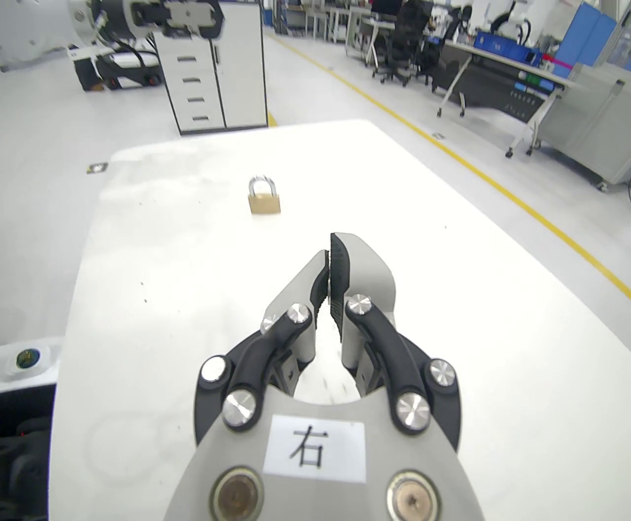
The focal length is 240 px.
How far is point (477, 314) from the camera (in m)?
0.266
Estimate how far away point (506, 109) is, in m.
2.318
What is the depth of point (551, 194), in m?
1.846
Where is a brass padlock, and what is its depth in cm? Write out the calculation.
Pixel: (262, 203)
Edges: (249, 195), (277, 195)
Size in the image = 277 − 249 = 28 px
Real size ≈ 4.3 cm
Depth = focal length × real size / size in the image = 240 × 4.3 / 28 = 36.9 cm
